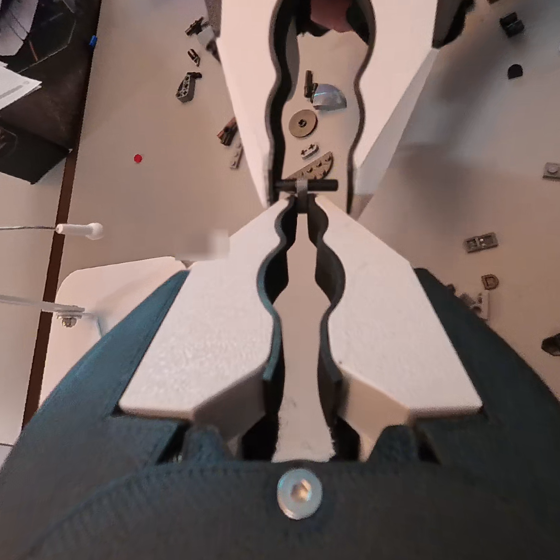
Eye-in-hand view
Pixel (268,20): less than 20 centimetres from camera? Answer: Yes
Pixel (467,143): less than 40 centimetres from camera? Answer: Yes
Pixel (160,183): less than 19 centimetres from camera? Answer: No
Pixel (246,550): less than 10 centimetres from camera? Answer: Yes
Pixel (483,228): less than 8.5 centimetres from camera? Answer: No
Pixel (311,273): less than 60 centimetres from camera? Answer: Yes
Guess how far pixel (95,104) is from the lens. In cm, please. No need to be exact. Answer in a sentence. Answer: I'd estimate 42 centimetres.
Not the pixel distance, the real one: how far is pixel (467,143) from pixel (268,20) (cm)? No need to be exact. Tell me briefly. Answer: Close to 16 centimetres.
